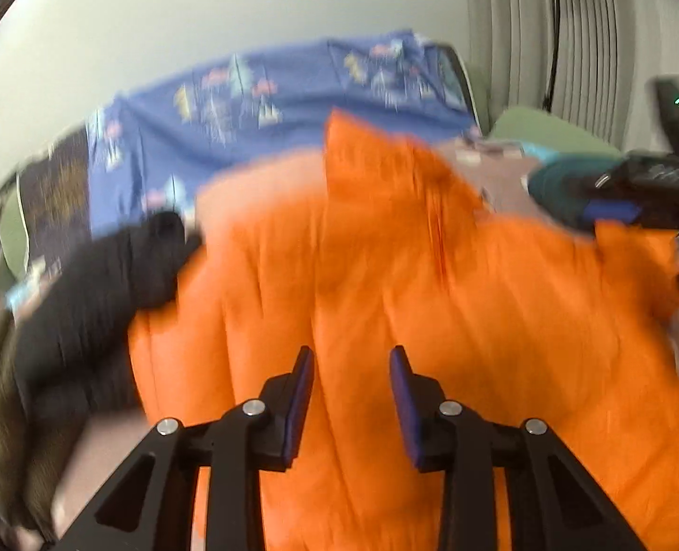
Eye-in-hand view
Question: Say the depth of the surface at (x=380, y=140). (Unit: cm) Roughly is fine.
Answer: ~25 centimeters

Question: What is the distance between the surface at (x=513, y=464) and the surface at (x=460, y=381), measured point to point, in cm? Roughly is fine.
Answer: ~14 centimeters

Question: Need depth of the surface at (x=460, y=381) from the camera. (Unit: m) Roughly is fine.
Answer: ~0.19 meters

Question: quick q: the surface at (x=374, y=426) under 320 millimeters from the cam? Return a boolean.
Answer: true

